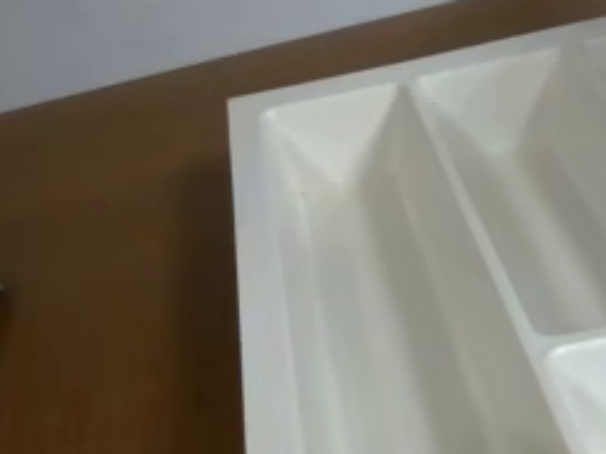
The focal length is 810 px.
which one is more distant the spot at pixel x=465, y=365 or the spot at pixel x=200, y=188
Answer: The spot at pixel x=200, y=188.
Q: distance between the spot at pixel x=465, y=365 and the spot at pixel x=288, y=93?
Answer: 0.177 m.
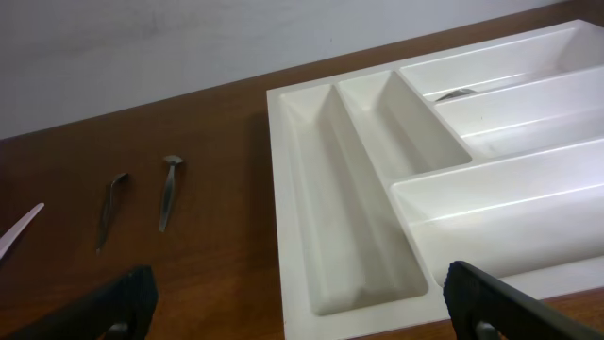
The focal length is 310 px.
which one is more distant the spot at pixel x=342, y=224 or the spot at pixel x=586, y=323
Answer: The spot at pixel x=342, y=224.
Q: distance between the spot at pixel x=243, y=297 and the spot at pixel x=342, y=224?
Answer: 0.113 m.
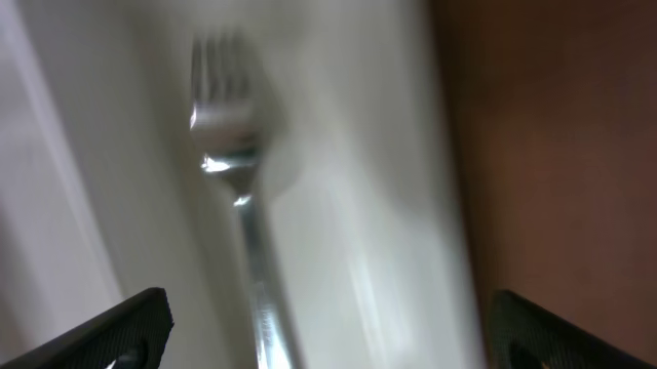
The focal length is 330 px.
Q: distance between the spot at pixel x=341, y=278 and the spot at pixel x=626, y=44?
Answer: 0.186 m.
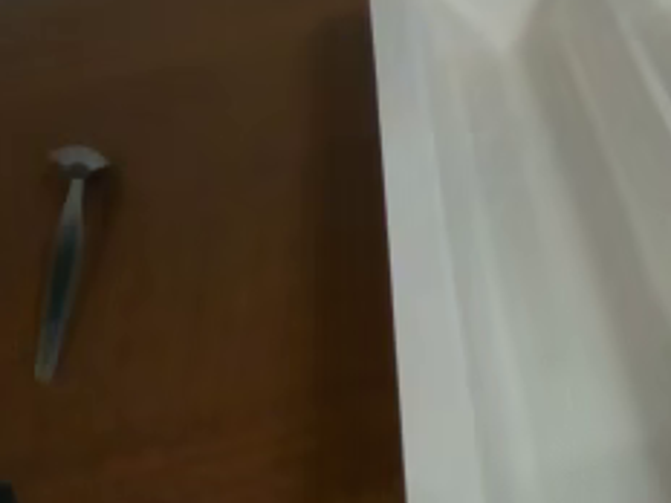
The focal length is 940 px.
Q: distance between the spot at pixel x=617, y=102 and the spot at pixel x=432, y=122?
Answer: 0.082 m.
